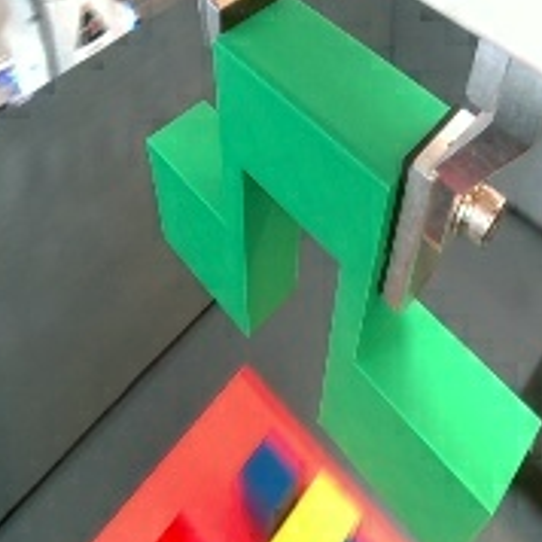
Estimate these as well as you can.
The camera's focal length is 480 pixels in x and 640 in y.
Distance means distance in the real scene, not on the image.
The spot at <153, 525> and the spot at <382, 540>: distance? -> About 16.3 centimetres.
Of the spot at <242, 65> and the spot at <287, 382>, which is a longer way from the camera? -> The spot at <287, 382>.
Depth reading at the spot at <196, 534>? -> About 33.5 centimetres.
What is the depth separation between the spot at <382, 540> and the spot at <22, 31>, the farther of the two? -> About 20.3 centimetres.
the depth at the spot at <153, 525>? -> About 33.7 centimetres.
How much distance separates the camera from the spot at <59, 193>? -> About 41.4 centimetres.
